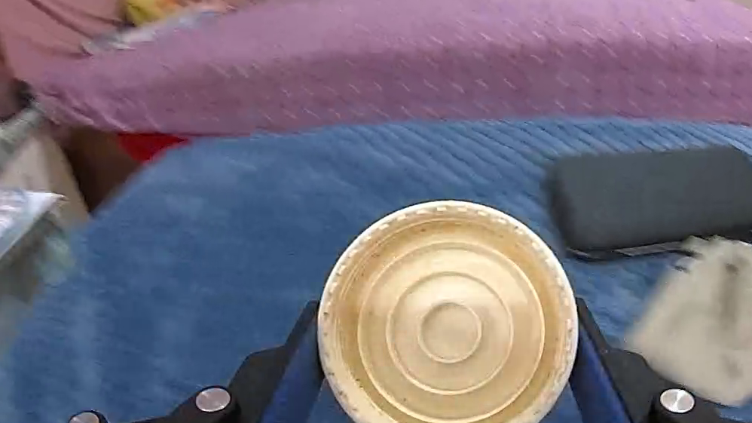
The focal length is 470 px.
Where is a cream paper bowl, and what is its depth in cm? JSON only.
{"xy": [447, 330], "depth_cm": 10.3}
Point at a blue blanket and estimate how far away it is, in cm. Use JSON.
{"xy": [233, 259], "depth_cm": 25.4}
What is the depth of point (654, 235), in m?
0.24
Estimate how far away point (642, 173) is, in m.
0.27
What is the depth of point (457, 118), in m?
0.90
